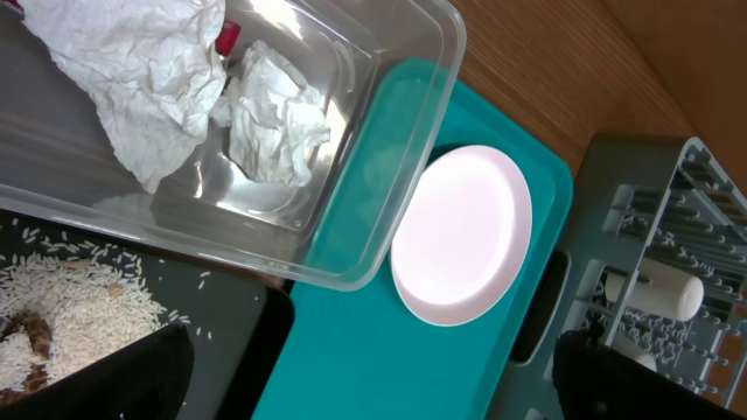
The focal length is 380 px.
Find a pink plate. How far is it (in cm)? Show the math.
Location: (460, 244)
Edge pixels: (426, 321), (502, 153)
Apparent size = √((502 - 426)² + (321 - 153)²) = 184 px
Real size ≈ 19.1 cm
Depth = focal length · real size / apparent size = 380 · 19.1 / 184 = 39.4 cm
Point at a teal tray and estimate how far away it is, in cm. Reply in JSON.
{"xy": [371, 365], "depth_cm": 37.9}
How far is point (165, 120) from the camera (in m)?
0.226
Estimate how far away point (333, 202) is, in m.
0.318
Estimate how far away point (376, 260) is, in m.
0.235
